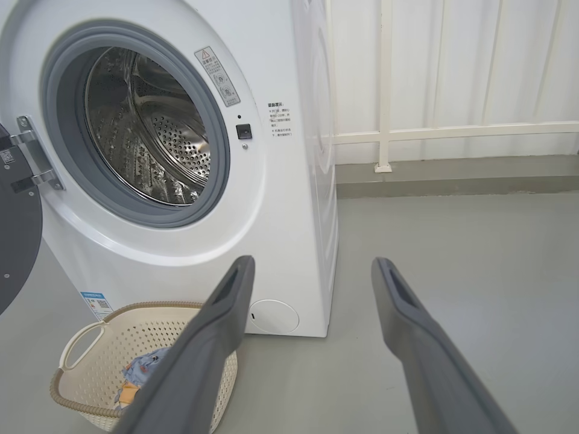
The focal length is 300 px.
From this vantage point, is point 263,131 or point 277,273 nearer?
point 263,131

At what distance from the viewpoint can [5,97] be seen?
494mm

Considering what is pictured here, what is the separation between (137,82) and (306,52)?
0.570m

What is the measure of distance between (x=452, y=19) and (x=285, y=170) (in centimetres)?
98.1

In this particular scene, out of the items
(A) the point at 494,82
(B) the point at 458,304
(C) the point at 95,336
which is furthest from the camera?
(A) the point at 494,82

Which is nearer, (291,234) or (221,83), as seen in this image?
(221,83)

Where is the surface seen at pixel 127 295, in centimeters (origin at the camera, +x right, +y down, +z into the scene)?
(-35.6, 17.3, 66.9)

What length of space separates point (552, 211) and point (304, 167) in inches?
38.37

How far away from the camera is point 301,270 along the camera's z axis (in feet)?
1.748

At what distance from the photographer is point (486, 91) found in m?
1.051

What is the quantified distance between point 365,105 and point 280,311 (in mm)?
886

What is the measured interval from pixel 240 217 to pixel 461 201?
0.907 meters

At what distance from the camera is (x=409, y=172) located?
3.961 ft

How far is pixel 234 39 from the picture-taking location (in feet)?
1.219

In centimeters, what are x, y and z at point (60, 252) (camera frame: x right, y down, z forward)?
(-48.1, 7.4, 63.5)

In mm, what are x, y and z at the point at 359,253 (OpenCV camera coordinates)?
(215, 111, 887)

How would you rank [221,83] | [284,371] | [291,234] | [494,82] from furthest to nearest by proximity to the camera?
[494,82] → [284,371] → [291,234] → [221,83]

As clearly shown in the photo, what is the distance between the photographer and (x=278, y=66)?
14.85 inches

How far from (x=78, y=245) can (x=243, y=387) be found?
17.35 inches

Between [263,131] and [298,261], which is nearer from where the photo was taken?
[263,131]

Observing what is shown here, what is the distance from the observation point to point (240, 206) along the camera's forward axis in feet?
1.694

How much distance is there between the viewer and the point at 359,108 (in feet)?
3.775

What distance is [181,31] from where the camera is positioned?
1.298ft
